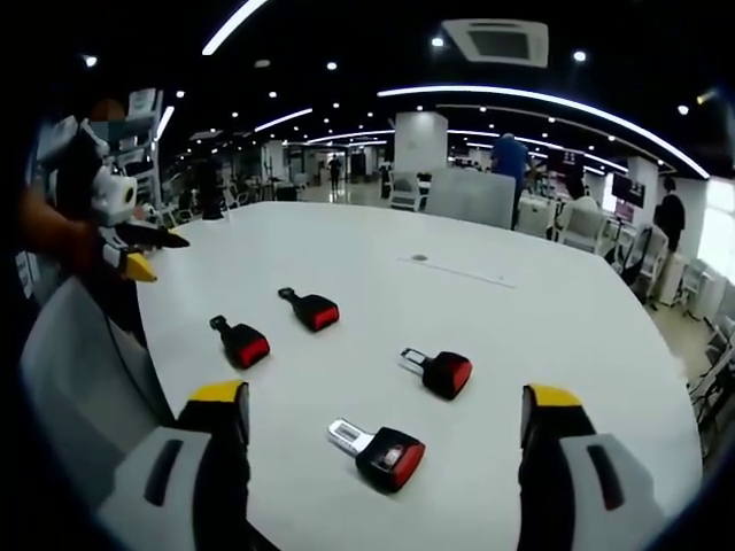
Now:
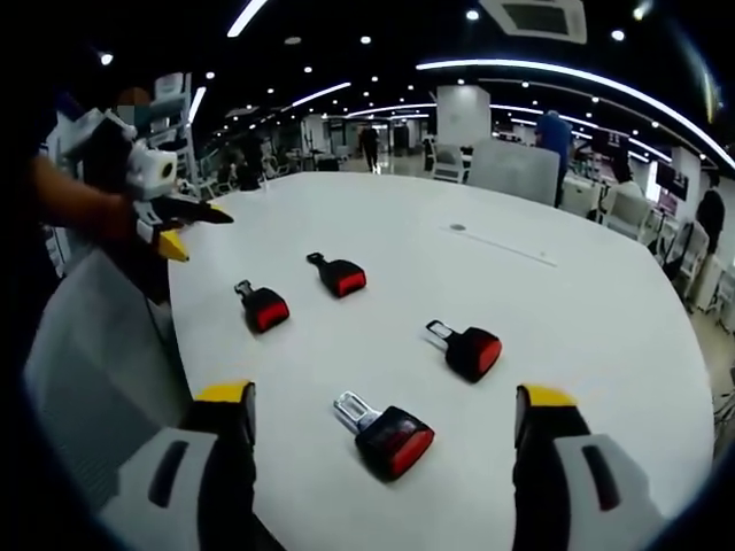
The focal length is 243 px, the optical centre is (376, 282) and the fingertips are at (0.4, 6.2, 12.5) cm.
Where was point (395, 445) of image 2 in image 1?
[393, 459]
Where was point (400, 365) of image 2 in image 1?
[381, 391]
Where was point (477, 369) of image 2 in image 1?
[452, 388]
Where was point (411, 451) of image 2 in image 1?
[408, 464]
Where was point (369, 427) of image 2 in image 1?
[365, 448]
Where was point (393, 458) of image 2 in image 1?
[393, 472]
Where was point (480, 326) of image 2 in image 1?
[450, 350]
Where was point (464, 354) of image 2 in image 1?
[439, 376]
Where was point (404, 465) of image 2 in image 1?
[404, 477]
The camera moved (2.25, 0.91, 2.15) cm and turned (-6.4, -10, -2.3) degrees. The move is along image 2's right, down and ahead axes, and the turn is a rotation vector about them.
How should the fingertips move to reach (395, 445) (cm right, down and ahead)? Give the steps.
In image 1: (393, 459)
Lens distortion: noticeable, but triangulation still works here
With the camera's turn undone = (393, 459) rotated by (6.4, 10, 2.3) degrees = (427, 425)
Disparity in x = 427 − 395 = 32 px
Pixels from centre = 427 − 376 = 51 px
Depth = (focal length × move right − pixels from centre × move ahead) ÷ disparity = (243 × 2.25 − 51 × 2.15) ÷ 32 = (546.75 − 109.65) ÷ 32 = 437.1 ÷ 32 = 13.7 cm
Right of the camera ≈ 1.3 cm
Down from the camera ≈ 11.0 cm
Offset = (right, down, depth) − fingertips = (1.3, 11.0, 13.7) − (0.4, 6.2, 12.5) = (0.9, 4.8, 1.2) cm
Between the fingers? no
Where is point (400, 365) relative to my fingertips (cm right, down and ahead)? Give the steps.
In image 1: (381, 391)
Lens distortion: small
With the camera's turn undone = (381, 391) rotated by (6.4, 10, 2.3) degrees = (419, 362)
Disparity in x = 419 − 400 = 19 px
Pixels from centre = 419 − 376 = 43 px
Depth = (focal length × move right − pixels from centre × move ahead) ÷ disparity = (243 × 2.25 − 43 × 2.15) ÷ 19 = (546.75 − 92.45) ÷ 19 = 454.3 ÷ 19 = 23.9 cm
Right of the camera ≈ 2.5 cm
Down from the camera ≈ 8.6 cm
Offset = (right, down, depth) − fingertips = (2.5, 8.6, 23.9) − (0.4, 6.2, 12.5) = (2.1, 2.4, 11.4) cm
Between the fingers? no
